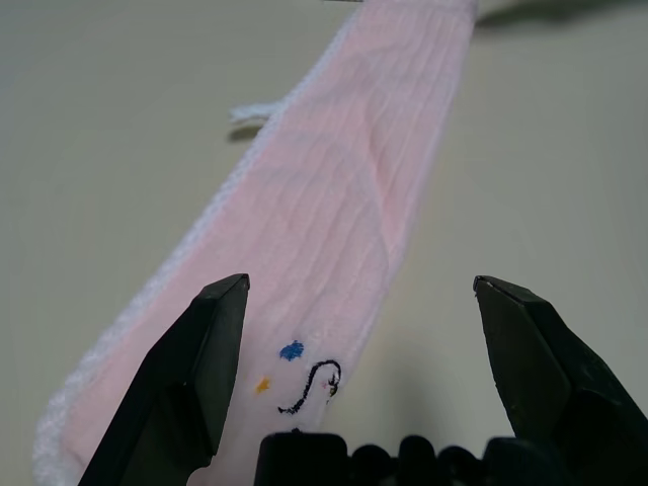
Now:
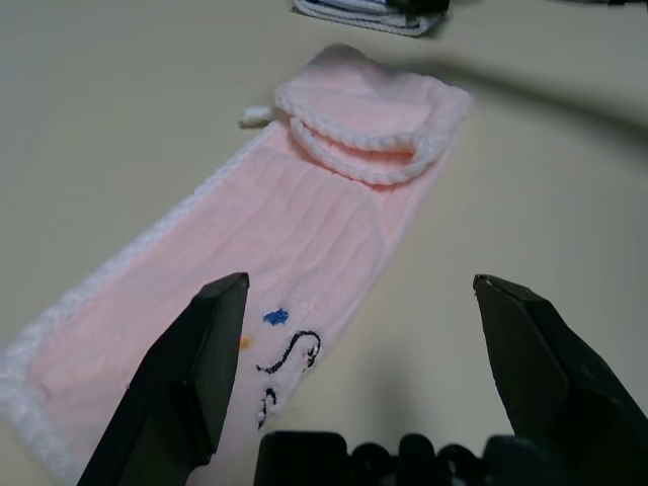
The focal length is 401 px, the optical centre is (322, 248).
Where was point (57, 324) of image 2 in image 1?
[81, 388]
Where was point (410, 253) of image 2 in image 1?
[423, 255]
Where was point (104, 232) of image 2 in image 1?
[113, 283]
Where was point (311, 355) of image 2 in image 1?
[333, 384]
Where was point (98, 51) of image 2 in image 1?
[83, 89]
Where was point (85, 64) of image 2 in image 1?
[72, 106]
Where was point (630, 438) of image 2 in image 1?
on the gripper
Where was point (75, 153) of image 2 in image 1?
[75, 204]
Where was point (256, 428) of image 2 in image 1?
hidden
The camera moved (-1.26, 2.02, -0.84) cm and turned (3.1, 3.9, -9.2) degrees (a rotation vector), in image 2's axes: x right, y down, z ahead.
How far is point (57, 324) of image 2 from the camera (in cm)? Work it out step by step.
Same point in image 1: (81, 388)
Lens distortion: small
Corrected for the turn = (81, 388) rotated by (-3.1, -3.9, 9.2) degrees = (14, 374)
Shift in y = 374 − 324 = 50 px
Pixels from centre = 374 − 248 = 126 px
Depth = (focal length × move down − pixels from centre × move ahead) / shift = (401 × 2.02 − 126 × (-0.84)) / 50 = (810.02 − (-105.84)) / 50 = 915.86 / 50 = 18.3 cm
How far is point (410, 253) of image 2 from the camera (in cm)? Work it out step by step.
Same point in image 1: (423, 255)
Lens distortion: small
Corrected for the turn = (423, 255) rotated by (-3.1, -3.9, 9.2) degrees = (391, 290)
Shift in y = 290 − 253 = 37 px
Pixels from centre = 290 − 248 = 42 px
Depth = (focal length × move down − pixels from centre × move ahead) / shift = (401 × 2.02 − 42 × (-0.84)) / 37 = (810.02 − (-35.28)) / 37 = 845.3 / 37 = 22.8 cm
